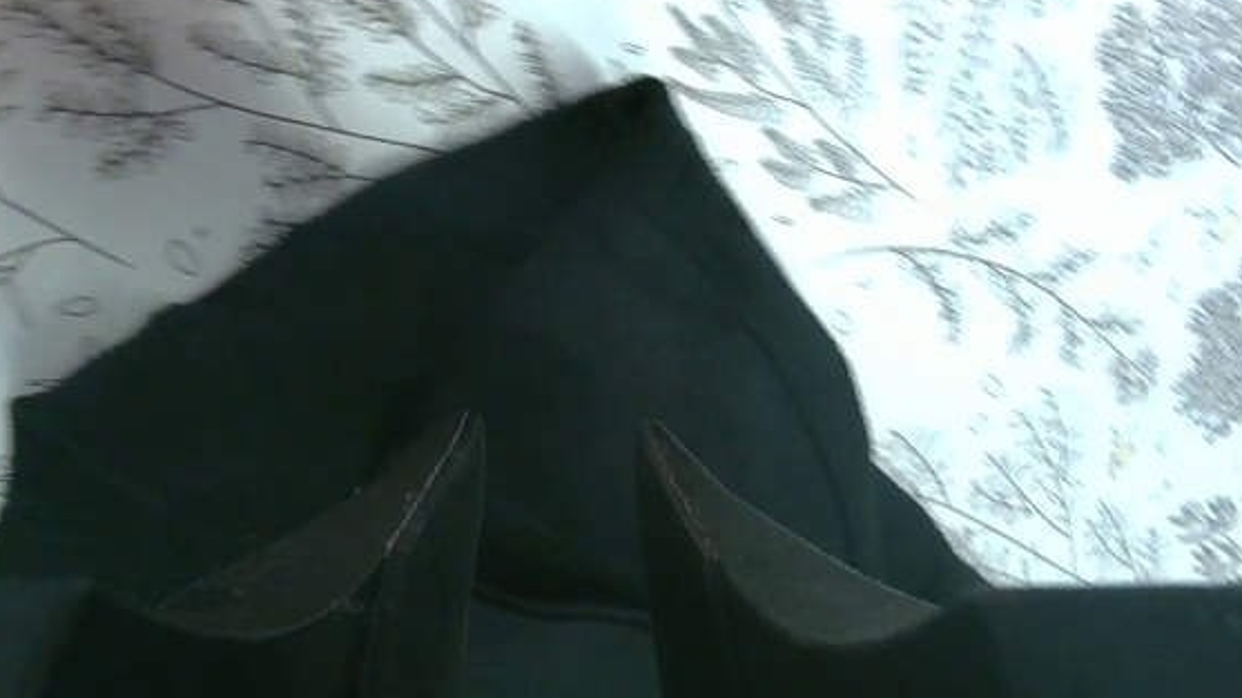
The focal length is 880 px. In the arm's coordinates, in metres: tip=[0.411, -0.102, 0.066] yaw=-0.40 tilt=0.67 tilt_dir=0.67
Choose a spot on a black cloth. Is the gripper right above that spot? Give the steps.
Black cloth: pixel (560, 279)
Where the gripper would land: (512, 392)
Offset right in the picture: about 0.011 m
Offset up in the picture: about 0.021 m
Picture right, in the arm's axes = (cos(yaw), sin(yaw)) = (cos(-0.40), sin(-0.40)) = (0.921, -0.389)
Picture up, in the arm's axes = (-sin(yaw), cos(yaw)) = (0.389, 0.921)
Move = offset right * picture right + offset up * picture up = 0.011 * (0.921, -0.389) + 0.021 * (0.389, 0.921) = (0.018, 0.015) m
Target = tip + move = (0.411, -0.102) + (0.018, 0.015) = (0.429, -0.087) m
Length of the move = sqrt(0.018^2 + 0.015^2) = 0.023 m
Lined up (within 0.02 m)? 0.023 >= 0.02, so no
